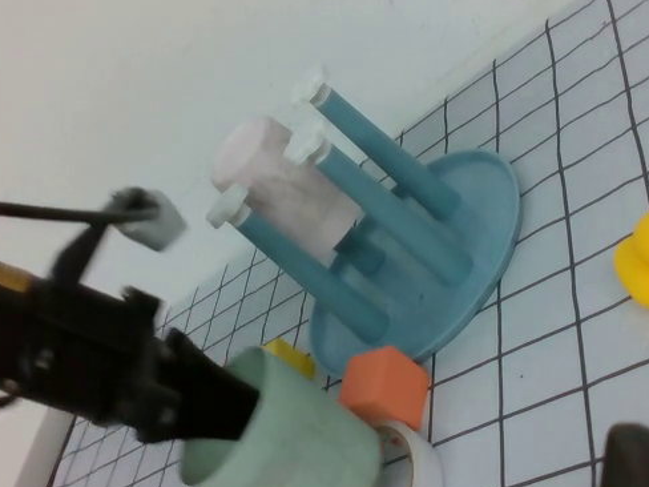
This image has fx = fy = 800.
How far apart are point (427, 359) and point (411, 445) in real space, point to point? 0.067m.
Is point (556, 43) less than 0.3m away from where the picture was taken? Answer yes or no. No.
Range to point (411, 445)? 0.384m.
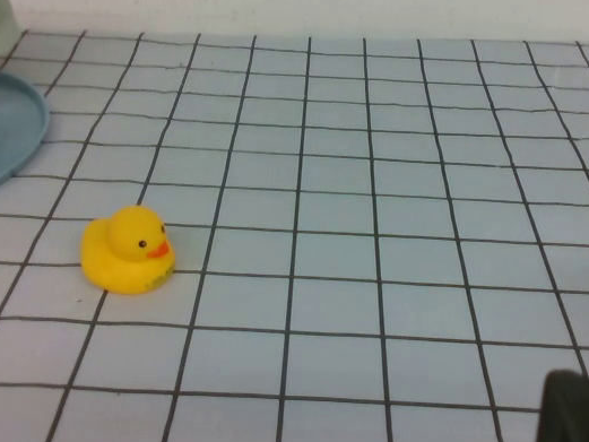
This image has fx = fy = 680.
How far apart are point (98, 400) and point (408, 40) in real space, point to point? 0.403m.
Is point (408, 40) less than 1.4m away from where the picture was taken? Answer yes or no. Yes.
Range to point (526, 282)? 0.358m.
